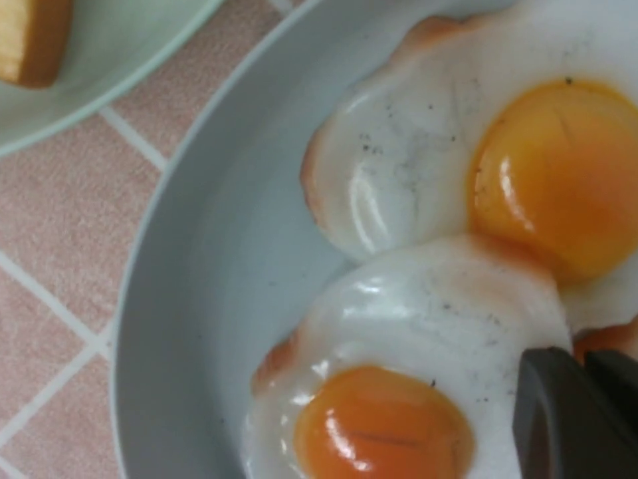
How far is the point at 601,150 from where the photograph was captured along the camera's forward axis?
0.106 metres

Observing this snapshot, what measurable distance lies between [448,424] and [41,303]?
0.091 m

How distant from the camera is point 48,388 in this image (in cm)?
14.0

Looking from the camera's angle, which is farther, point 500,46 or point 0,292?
point 0,292

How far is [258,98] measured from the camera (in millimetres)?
114

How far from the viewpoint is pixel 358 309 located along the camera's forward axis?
0.365ft

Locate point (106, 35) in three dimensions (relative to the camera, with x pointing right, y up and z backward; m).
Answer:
(-0.040, 0.039, -0.117)

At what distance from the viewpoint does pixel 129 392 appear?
124 mm

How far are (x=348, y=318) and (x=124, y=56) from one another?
0.064 m

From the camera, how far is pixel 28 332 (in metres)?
0.137

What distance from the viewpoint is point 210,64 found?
123mm

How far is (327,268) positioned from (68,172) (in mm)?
58

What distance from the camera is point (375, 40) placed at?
0.116m

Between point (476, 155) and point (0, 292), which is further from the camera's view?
point (0, 292)

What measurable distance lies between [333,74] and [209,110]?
2.6 cm

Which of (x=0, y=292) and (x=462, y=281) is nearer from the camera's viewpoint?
(x=462, y=281)

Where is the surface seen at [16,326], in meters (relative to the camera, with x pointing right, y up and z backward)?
(-0.068, -0.020, -0.137)

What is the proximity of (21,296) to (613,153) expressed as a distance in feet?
0.408

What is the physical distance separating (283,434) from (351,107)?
0.064m

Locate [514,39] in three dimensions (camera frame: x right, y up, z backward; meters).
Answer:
(0.036, 0.037, -0.111)

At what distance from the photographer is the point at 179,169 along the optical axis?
11.2 cm
